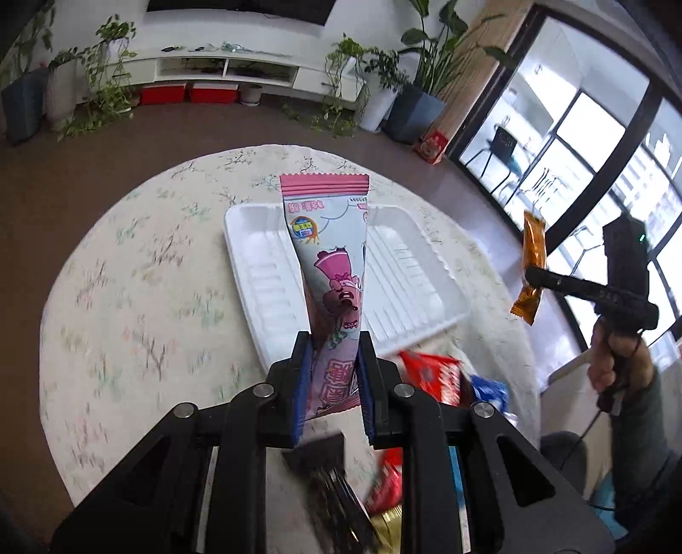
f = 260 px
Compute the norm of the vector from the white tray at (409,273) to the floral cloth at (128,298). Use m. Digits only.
0.364
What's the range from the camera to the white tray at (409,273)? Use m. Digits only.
0.376
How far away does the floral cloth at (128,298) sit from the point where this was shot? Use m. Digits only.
0.211
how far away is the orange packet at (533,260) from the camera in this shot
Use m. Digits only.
0.217
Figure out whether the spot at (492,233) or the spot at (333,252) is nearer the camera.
spot at (333,252)
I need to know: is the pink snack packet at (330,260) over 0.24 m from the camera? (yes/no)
no
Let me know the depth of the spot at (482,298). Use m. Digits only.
0.407
